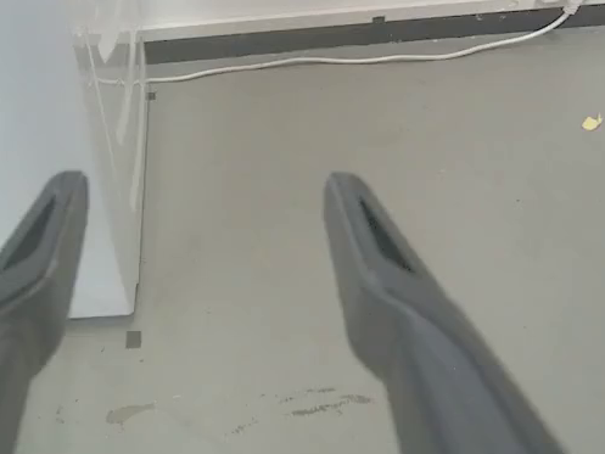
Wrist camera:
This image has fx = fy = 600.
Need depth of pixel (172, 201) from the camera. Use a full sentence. Looking through the camera, pixel (172, 201) is about 77.7 centimeters away.
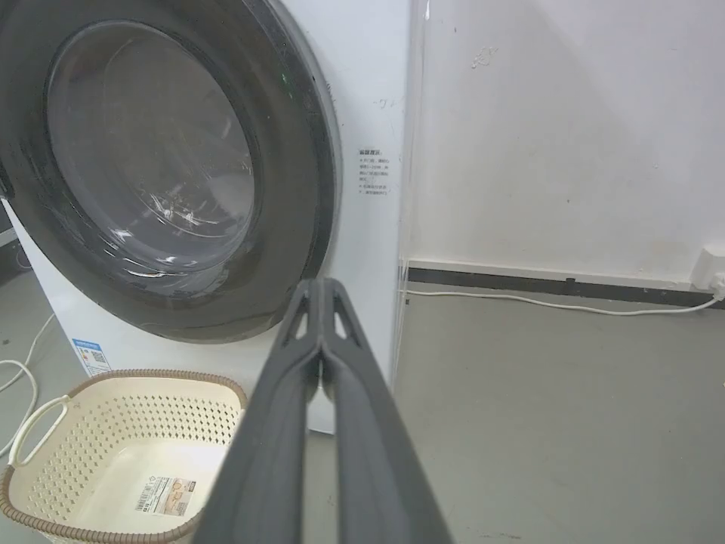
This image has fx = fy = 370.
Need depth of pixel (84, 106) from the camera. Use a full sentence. Looking through the camera, pixel (84, 106) is about 42.7 centimeters away.
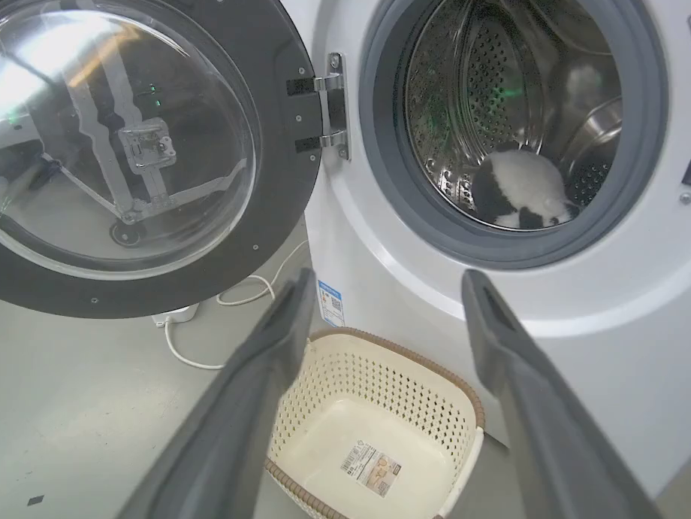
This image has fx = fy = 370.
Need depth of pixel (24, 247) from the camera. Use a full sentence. Looking through the camera, pixel (24, 247) is about 40.2 centimeters away.
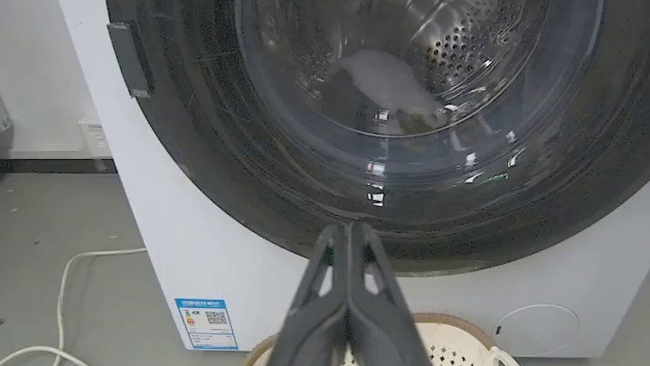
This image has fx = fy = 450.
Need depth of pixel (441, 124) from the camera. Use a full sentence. Looking through the camera, pixel (441, 124) is about 46.2 centimeters away.
